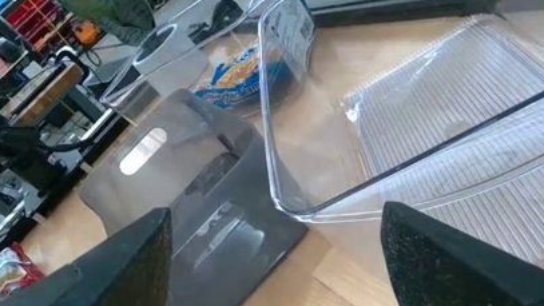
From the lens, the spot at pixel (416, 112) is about 0.32 m away.
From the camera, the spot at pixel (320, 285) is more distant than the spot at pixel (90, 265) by 0.20 m.
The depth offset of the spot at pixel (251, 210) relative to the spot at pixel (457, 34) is -0.08 m.
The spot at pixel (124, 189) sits 0.42 m from the camera.
